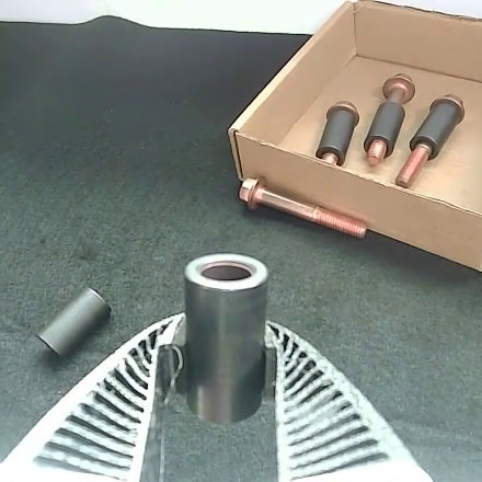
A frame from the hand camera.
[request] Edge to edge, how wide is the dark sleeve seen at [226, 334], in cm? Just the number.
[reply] 1.8
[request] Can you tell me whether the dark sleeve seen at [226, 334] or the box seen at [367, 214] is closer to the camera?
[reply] dark sleeve
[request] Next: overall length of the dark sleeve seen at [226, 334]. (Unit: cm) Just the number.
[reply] 3.9
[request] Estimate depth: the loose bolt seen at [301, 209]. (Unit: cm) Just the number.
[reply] 29.7
